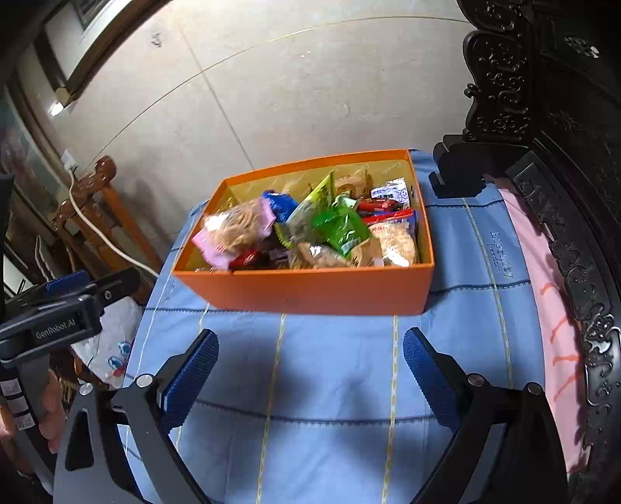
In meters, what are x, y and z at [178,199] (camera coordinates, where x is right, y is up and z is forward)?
(-0.383, 0.185, 0.600)

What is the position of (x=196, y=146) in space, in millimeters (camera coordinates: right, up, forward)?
(-263, 268, 456)

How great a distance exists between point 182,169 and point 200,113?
0.173m

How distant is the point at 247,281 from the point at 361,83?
0.370 m

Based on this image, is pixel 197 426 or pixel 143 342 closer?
pixel 197 426

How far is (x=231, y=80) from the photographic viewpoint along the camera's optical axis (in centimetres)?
32.7

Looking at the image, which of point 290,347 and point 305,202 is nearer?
point 305,202

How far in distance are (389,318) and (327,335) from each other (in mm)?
84

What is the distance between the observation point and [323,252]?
0.250 metres

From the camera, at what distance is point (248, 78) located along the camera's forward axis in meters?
0.324

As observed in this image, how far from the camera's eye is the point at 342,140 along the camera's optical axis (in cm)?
42.2

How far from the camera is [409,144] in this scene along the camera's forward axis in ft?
1.311

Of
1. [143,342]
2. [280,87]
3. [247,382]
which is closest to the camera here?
[247,382]

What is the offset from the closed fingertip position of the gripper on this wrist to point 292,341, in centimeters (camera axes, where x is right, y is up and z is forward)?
(-2.6, -7.1, 18.7)

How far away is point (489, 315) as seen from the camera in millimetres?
245

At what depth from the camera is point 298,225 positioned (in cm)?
23.9

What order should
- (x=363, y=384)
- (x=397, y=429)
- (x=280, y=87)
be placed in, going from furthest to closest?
(x=280, y=87) → (x=363, y=384) → (x=397, y=429)

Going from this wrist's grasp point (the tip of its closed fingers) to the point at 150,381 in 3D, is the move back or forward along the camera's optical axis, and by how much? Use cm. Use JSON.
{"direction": "back", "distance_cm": 6.4}

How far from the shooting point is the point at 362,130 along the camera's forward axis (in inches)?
15.60

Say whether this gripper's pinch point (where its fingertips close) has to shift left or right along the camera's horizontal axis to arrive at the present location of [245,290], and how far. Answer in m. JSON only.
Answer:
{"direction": "left", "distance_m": 0.083}

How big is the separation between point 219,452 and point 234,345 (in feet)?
0.565

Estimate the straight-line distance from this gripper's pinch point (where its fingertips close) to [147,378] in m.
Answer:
0.089

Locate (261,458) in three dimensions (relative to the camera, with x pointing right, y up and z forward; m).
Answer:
(-0.063, -0.250, 0.227)

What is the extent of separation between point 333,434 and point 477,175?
0.459 metres

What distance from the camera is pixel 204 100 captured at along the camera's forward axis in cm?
35.9

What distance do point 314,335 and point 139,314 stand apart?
0.698m

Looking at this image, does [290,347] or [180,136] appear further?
[180,136]
